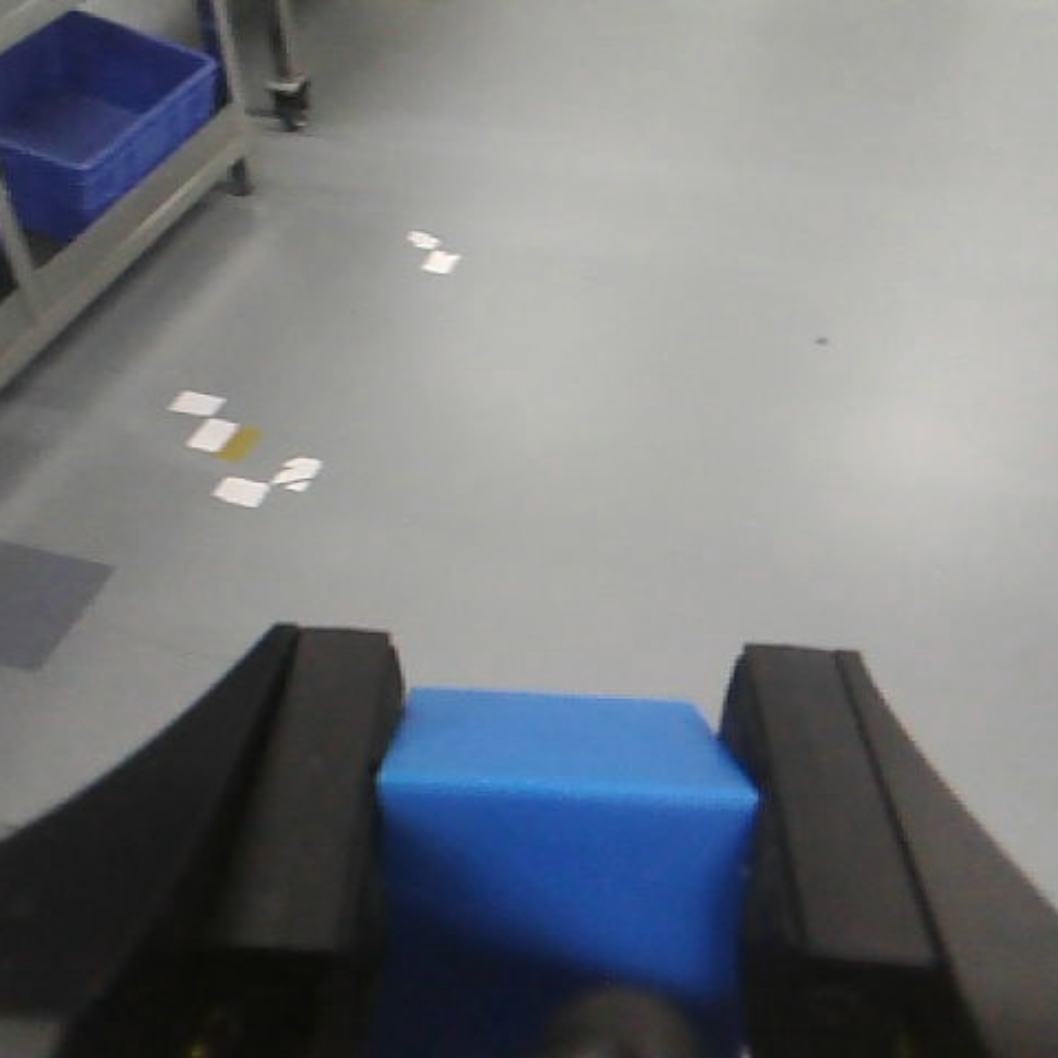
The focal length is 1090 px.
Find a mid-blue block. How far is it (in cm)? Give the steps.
Pixel: (563, 849)
Edges: (563, 1010), (571, 697)
Size in pixels = √((571 − 563)² + (1010 − 697)²) = 313 px
Real size ≈ 3.2 cm
Distance from the camera = focal length × real size / size in pixels = 1090 × 3.2 / 313 = 11.1 cm
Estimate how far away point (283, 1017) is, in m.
0.081
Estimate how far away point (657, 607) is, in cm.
133.9
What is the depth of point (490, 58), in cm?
255.8
